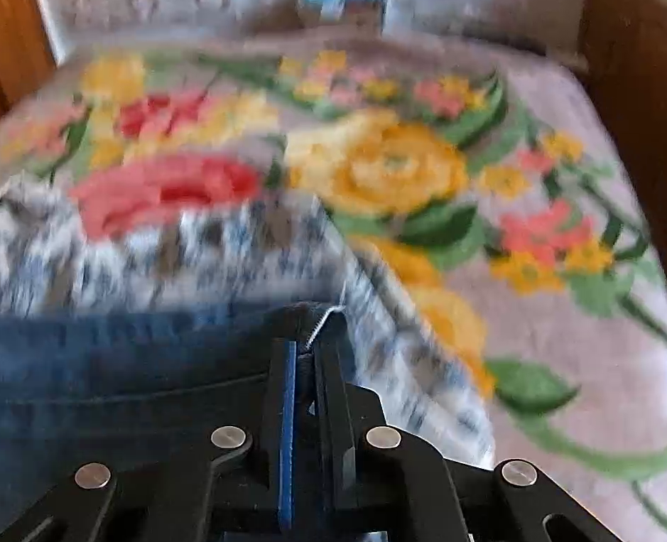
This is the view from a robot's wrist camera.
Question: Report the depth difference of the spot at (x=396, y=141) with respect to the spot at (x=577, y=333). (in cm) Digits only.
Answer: 24.3

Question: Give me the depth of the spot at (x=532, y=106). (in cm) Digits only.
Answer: 80.2

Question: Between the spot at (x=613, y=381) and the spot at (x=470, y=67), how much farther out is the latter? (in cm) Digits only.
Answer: 47.1

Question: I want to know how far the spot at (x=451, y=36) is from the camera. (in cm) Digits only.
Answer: 152.2

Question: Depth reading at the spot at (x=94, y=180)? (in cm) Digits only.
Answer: 65.1

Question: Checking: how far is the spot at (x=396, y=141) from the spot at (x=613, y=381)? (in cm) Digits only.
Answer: 50.5

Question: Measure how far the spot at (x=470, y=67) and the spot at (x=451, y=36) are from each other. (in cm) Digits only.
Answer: 78.9

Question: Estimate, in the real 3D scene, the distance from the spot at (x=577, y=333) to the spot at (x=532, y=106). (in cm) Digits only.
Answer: 54.2

